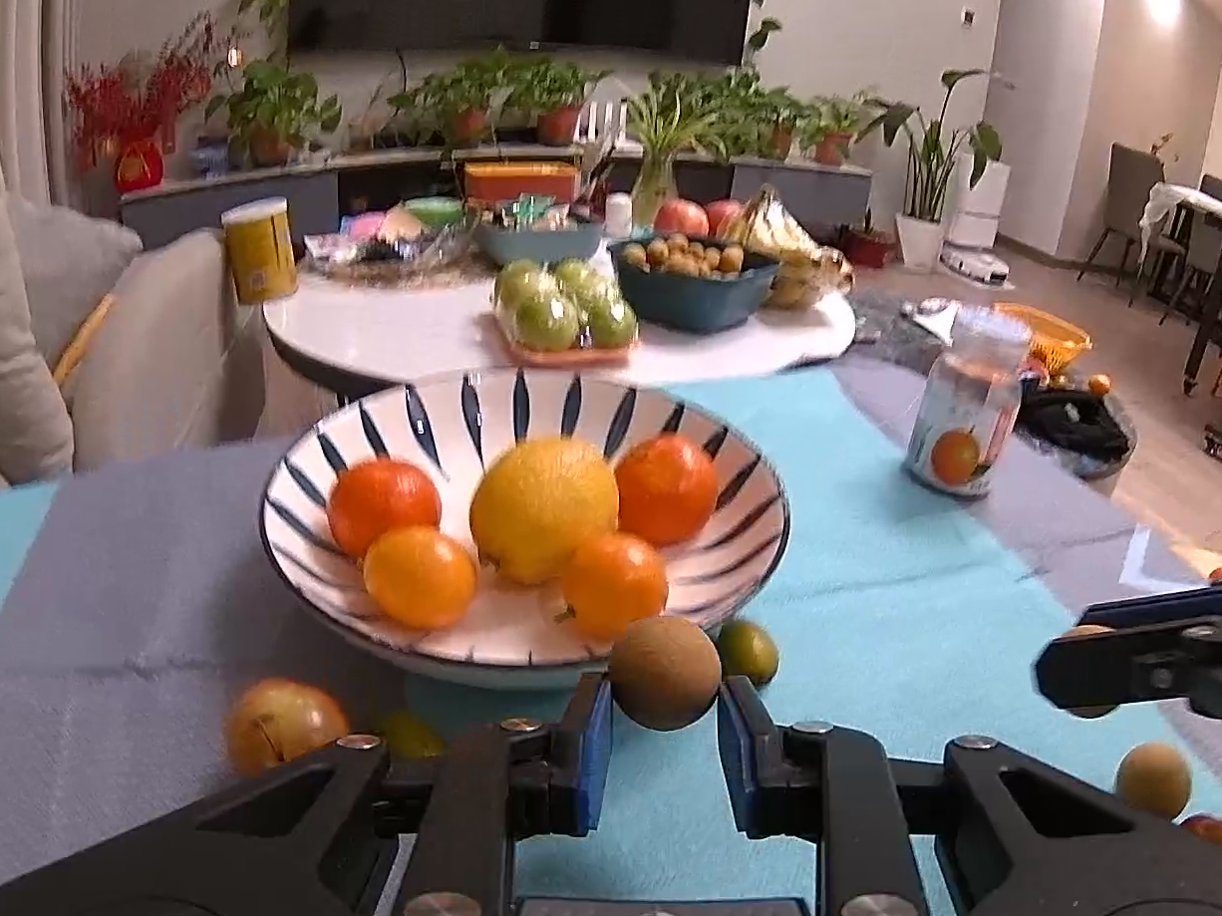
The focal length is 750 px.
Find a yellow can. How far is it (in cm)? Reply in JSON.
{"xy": [256, 227], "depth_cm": 76.7}
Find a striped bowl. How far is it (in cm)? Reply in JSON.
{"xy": [450, 426], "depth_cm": 31.4}
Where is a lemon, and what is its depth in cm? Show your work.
Pixel: (549, 493)
Opposite edges: (480, 554), (603, 457)
Size in the image = sqrt((603 - 480)^2 + (554 - 457)^2) = 157 px
Real size ≈ 5.2 cm
Depth = focal length * real size / size in the image = 750 * 5.2 / 157 = 24.8 cm
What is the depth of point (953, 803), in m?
0.089
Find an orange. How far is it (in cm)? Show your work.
Pixel: (666, 479)
Opposite edges: (663, 433), (673, 542)
Size in the image = sqrt((673 - 663)^2 + (542 - 433)^2) = 109 px
Real size ≈ 4.0 cm
Depth = focal length * real size / size in the image = 750 * 4.0 / 109 = 27.5 cm
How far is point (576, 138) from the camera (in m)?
2.326
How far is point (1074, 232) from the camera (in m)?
3.855
